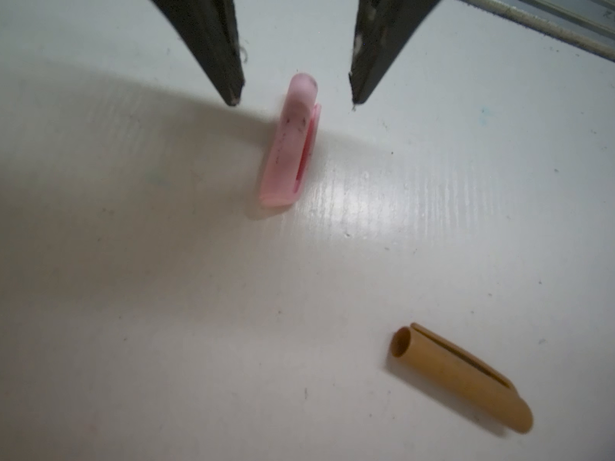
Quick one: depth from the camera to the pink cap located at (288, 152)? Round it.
It's 4 inches away.
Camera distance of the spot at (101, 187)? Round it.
It's 4 inches away.
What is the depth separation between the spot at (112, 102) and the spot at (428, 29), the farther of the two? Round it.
Around 2 inches, I think.
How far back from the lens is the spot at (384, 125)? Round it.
Estimated at 5 inches.
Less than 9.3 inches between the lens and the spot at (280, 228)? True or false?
true
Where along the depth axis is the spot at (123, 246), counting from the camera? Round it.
The depth is 4 inches.
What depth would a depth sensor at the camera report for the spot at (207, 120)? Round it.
4 inches or so.
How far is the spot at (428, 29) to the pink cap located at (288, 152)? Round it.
I'd say 5 inches.
